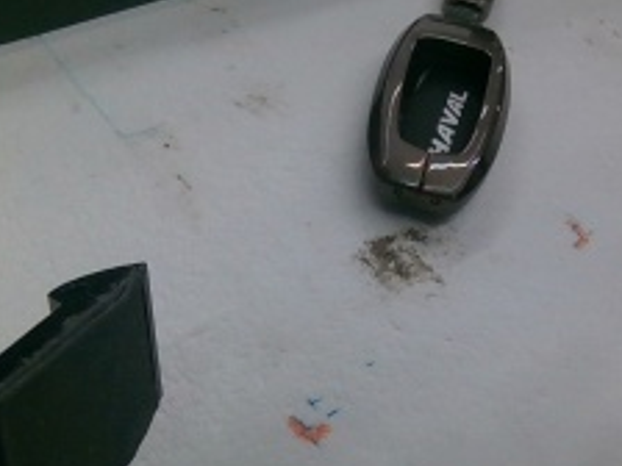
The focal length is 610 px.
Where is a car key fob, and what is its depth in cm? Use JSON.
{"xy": [442, 90], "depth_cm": 19.4}
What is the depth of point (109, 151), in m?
0.174
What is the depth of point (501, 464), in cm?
13.3
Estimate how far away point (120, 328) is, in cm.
8.3
